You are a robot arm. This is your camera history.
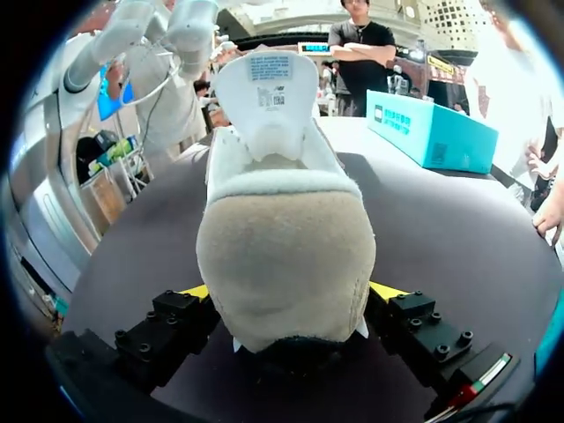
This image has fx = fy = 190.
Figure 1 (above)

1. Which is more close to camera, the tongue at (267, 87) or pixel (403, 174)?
the tongue at (267, 87)
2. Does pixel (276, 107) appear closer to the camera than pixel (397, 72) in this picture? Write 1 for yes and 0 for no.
1
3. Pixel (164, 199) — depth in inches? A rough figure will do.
11 inches
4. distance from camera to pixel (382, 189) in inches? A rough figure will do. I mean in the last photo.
10 inches
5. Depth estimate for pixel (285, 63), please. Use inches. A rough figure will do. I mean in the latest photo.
4 inches
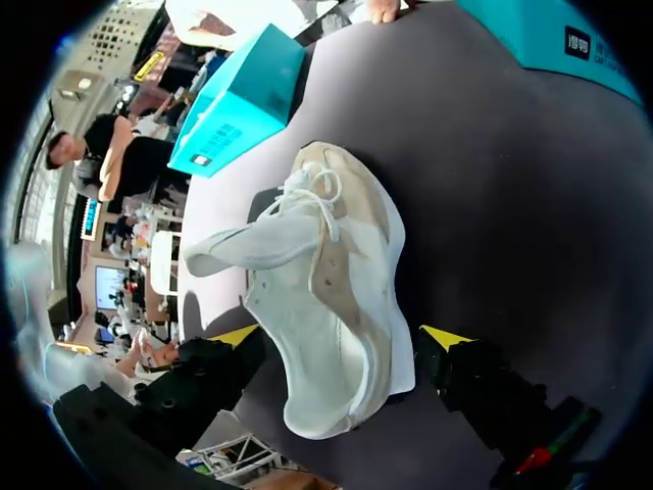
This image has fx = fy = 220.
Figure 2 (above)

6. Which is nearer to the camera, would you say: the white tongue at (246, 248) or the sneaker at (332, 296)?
the white tongue
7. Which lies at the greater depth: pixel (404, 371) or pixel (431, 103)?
pixel (431, 103)
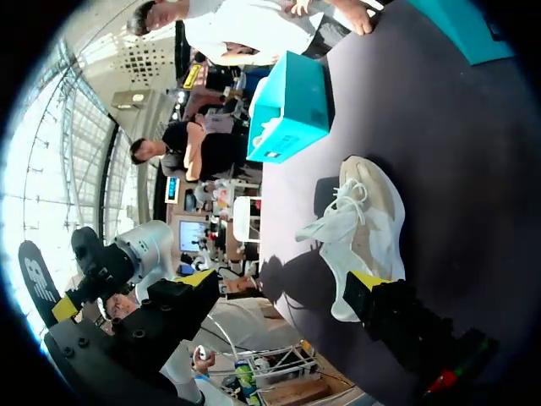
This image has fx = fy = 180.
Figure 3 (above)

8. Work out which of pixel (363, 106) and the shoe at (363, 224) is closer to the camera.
the shoe at (363, 224)
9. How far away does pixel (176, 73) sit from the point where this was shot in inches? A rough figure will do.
159 inches
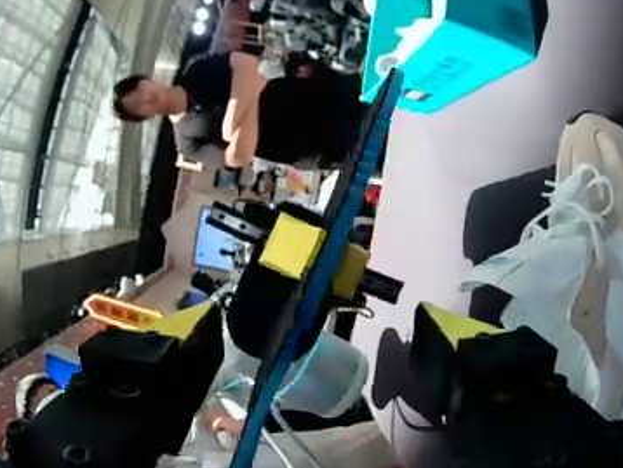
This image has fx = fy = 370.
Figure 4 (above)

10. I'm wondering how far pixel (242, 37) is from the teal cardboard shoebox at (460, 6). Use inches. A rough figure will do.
223 inches
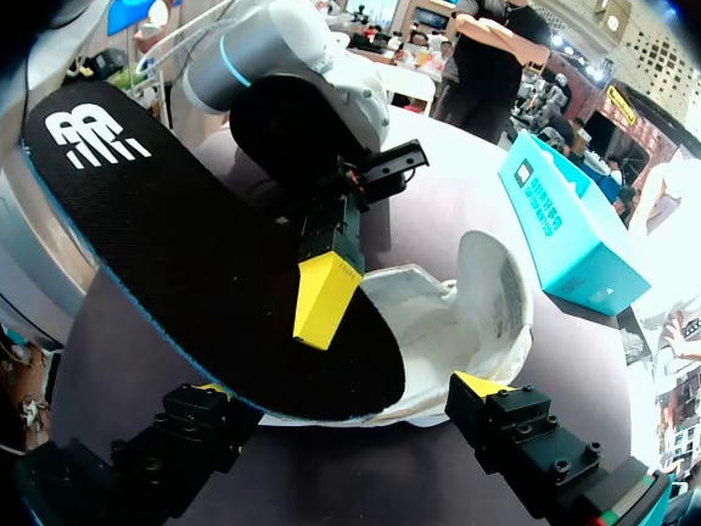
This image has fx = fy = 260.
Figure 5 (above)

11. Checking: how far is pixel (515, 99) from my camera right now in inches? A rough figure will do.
35 inches
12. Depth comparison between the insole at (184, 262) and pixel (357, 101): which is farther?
pixel (357, 101)
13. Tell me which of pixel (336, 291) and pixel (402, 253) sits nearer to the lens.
pixel (336, 291)
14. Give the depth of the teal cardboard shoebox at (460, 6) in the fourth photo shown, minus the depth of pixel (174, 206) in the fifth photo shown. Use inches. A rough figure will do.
10 inches
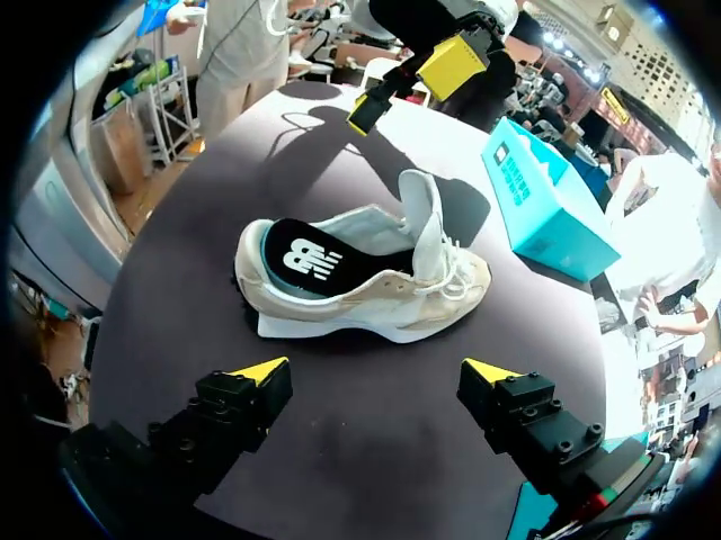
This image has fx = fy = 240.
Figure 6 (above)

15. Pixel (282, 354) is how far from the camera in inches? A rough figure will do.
9 inches
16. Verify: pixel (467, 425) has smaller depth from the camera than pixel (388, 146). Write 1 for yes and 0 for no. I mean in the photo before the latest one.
1
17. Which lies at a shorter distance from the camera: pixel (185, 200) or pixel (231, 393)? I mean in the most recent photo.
pixel (231, 393)
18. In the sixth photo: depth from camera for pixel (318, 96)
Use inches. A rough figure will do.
21 inches
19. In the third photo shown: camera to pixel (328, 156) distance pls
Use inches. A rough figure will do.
18 inches
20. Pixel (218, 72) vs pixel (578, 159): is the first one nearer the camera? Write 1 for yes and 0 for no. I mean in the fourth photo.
0
